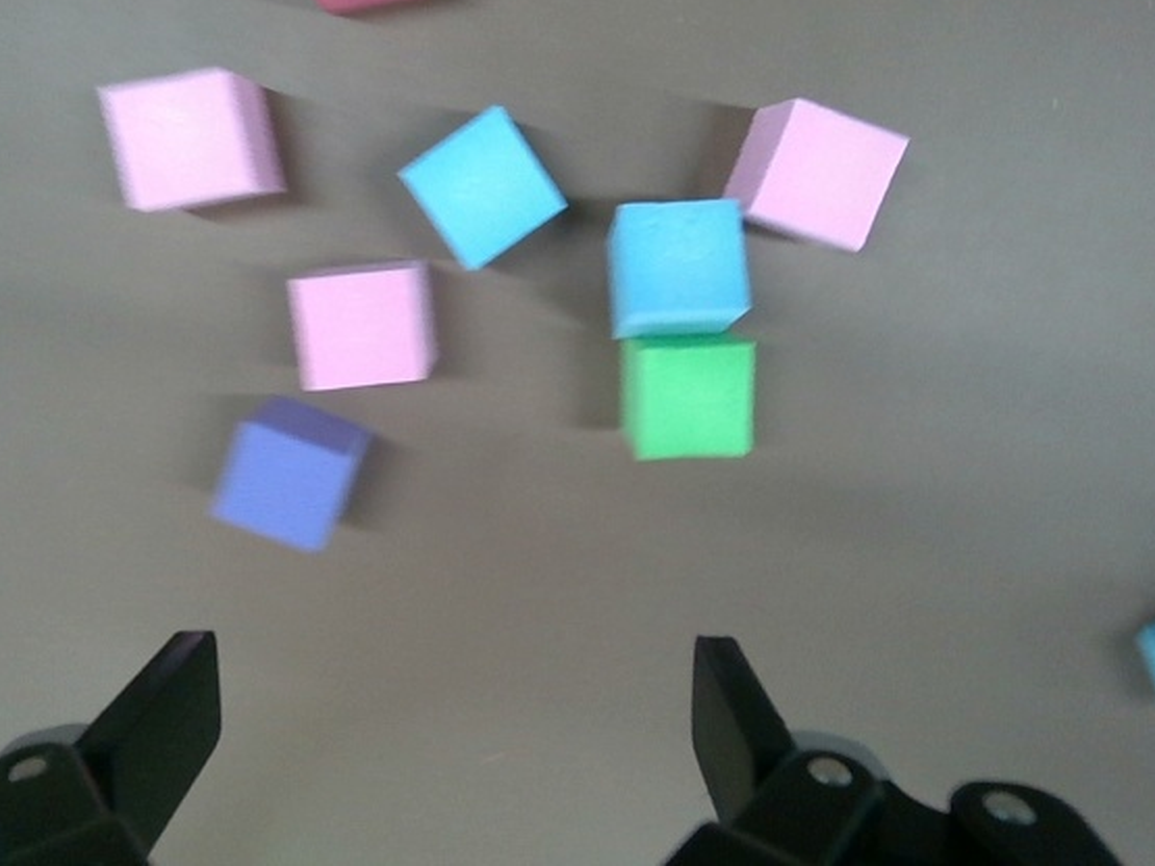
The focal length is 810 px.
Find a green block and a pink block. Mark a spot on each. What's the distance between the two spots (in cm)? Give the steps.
Green block: pixel (687, 388), depth ~ 43.0 cm
Pink block: pixel (812, 177), depth ~ 40.9 cm
Gap across the image ~ 12.3 cm
Depth gap = 43.0 - 40.9 = 2.1 cm
Distance = sqrt(gap across the image**2 + depth gap**2) = sqrt(12.3**2 + 2.1**2) = 12.5 cm
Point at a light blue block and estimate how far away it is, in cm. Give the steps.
Pixel: (677, 252)
Edge pixels: (675, 202), (682, 333)
Size in pixels = sqrt((682 - 675)**2 + (333 - 202)**2) = 131 px
Physical size ~ 6.9 cm
Distance = focal length * physical size / size in pixels = 810 * 6.9 / 131 = 42.7 cm
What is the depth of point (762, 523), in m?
0.516
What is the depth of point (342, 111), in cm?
45.8
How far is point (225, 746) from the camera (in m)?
0.552
